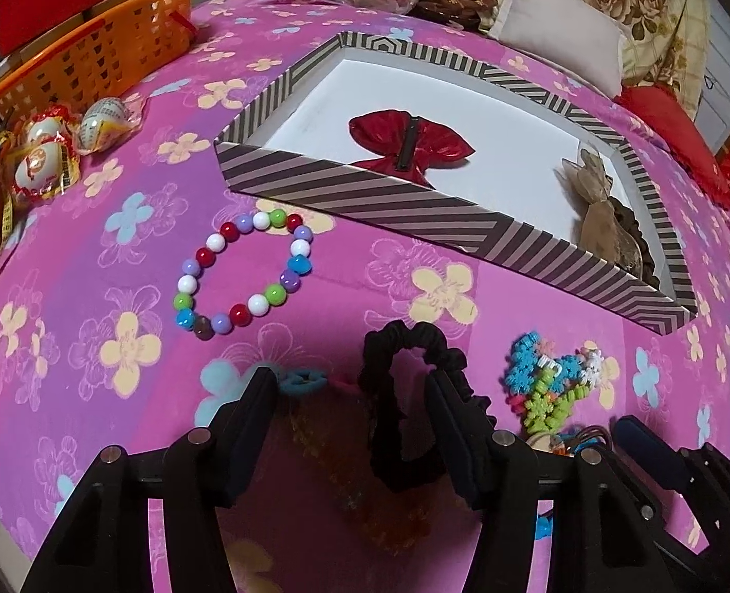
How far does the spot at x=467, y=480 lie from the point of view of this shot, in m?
0.067

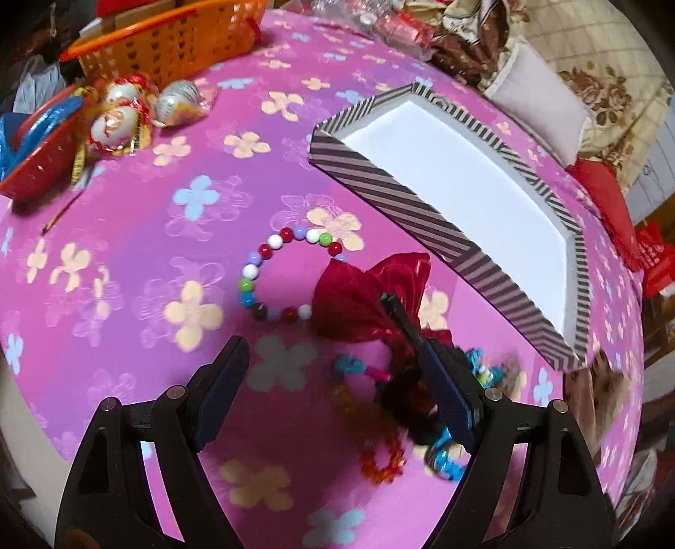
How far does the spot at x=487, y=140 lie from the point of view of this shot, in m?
0.272

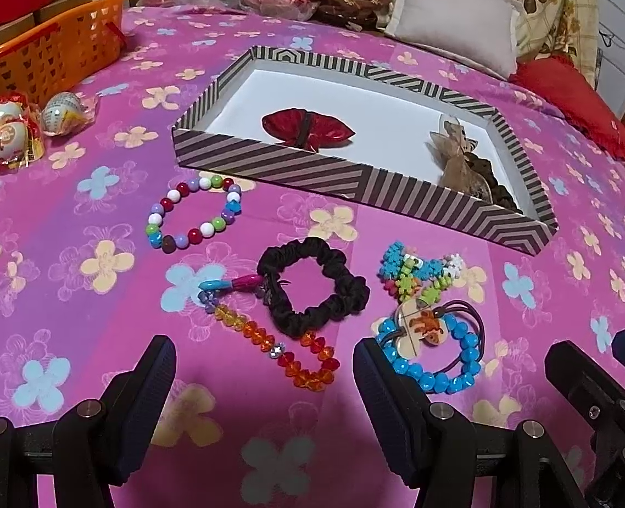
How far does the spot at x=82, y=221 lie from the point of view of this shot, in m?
0.209

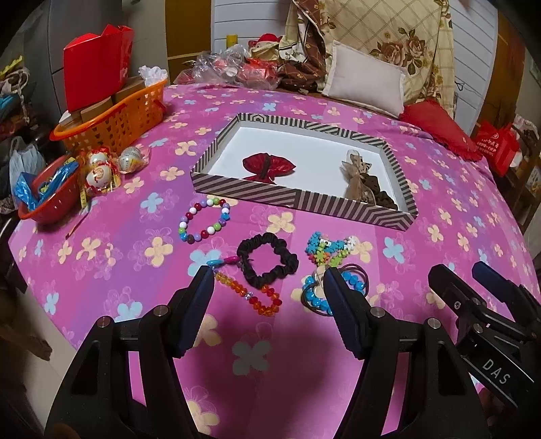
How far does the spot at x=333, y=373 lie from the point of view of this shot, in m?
0.151

